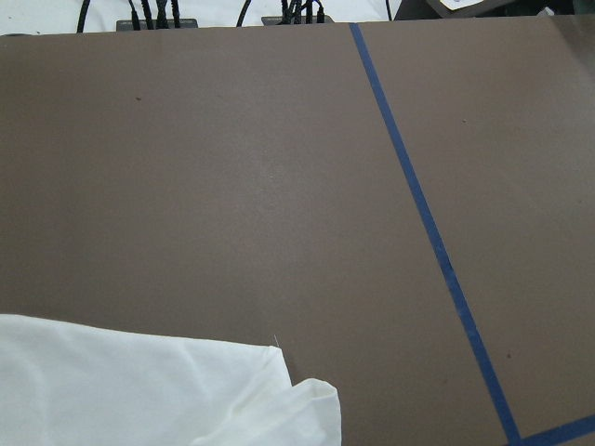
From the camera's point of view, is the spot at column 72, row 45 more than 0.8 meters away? Nope
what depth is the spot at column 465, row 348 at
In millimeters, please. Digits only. 308
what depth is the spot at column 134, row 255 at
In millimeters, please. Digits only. 300
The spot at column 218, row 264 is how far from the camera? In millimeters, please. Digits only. 306
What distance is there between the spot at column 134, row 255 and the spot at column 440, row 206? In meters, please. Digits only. 0.243
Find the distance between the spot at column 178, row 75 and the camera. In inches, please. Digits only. 14.8
